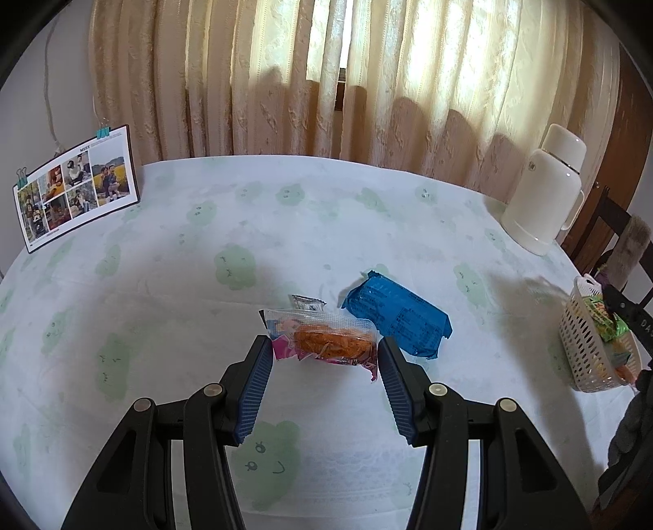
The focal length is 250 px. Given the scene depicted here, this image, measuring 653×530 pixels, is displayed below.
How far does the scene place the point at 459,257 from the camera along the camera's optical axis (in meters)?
0.305

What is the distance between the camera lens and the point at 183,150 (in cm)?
75.0

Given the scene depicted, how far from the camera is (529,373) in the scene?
0.610ft

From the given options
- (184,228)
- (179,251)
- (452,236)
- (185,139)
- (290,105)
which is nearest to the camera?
(179,251)

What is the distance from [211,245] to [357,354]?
227 millimetres

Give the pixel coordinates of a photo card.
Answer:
(76, 188)

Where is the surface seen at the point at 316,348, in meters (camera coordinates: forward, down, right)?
(0.118, 0.035, -0.004)

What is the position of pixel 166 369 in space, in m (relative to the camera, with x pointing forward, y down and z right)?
(0.165, 0.075, -0.129)

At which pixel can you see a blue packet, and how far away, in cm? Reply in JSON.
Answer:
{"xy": [398, 316], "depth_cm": 20.5}

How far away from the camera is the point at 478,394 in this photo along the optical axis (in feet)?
0.572

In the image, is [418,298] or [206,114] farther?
[206,114]

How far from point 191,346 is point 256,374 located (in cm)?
13.0

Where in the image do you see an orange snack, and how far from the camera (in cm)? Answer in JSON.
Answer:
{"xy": [323, 341], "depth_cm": 11.8}

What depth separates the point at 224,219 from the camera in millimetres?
308

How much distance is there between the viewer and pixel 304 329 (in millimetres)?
121

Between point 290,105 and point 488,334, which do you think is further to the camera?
point 290,105

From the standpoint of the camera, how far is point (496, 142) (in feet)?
2.429

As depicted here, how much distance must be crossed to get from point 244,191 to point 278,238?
13.5 centimetres

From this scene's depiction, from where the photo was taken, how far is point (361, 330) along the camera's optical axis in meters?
0.125

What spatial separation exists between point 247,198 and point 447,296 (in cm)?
30.0

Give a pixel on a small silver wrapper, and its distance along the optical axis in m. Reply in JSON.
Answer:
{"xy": [307, 302], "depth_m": 0.230}

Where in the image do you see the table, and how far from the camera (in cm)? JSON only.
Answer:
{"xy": [286, 228], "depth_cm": 30.4}
